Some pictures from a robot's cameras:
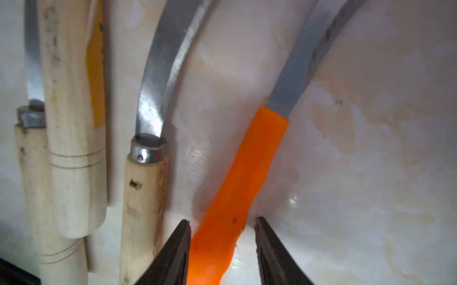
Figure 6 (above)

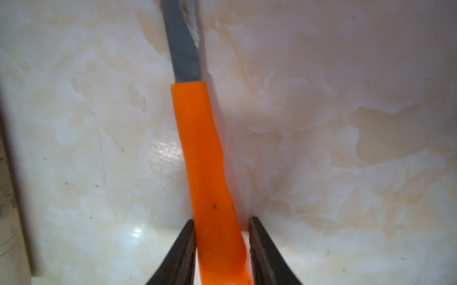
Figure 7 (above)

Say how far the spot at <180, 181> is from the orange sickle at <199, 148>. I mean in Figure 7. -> 1 in.
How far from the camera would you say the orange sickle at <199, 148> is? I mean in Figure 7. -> 3 in.
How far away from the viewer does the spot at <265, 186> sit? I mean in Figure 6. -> 4 in.
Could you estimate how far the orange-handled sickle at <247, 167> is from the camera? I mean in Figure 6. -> 3 in.
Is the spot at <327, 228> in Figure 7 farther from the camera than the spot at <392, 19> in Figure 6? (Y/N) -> Y.
